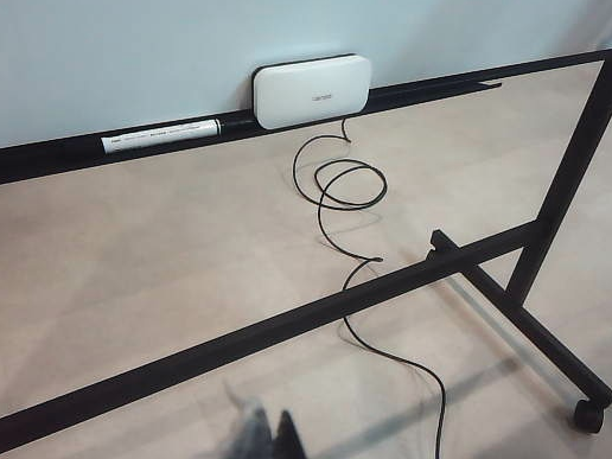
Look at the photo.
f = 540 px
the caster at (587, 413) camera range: 104.0cm
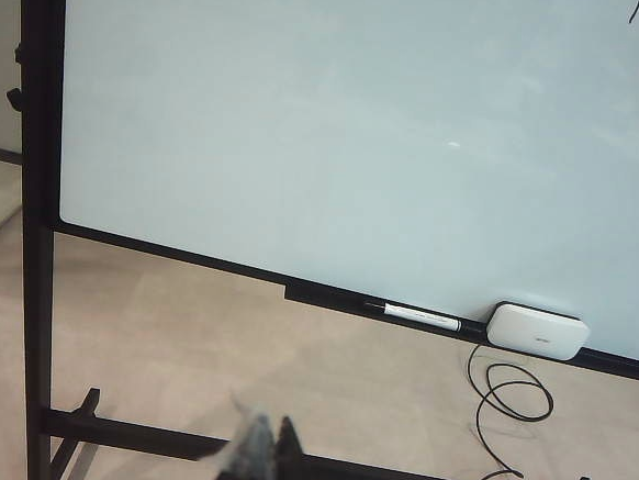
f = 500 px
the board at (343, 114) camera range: 54.9cm
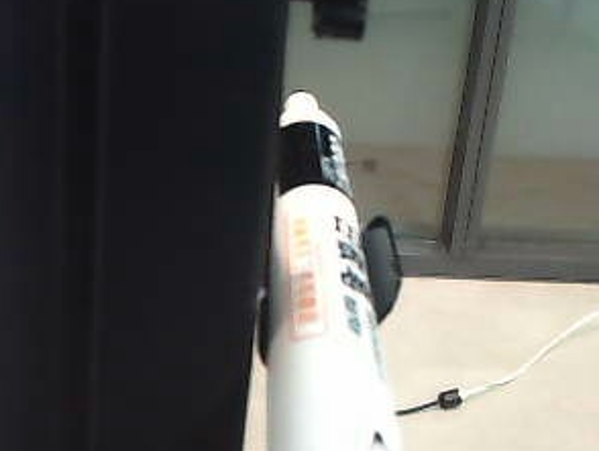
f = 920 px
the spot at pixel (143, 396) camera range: 12.5cm
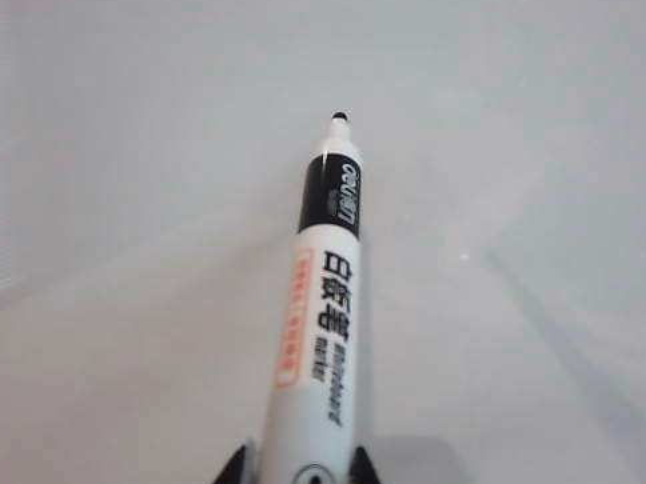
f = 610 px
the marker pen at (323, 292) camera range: 11.9cm
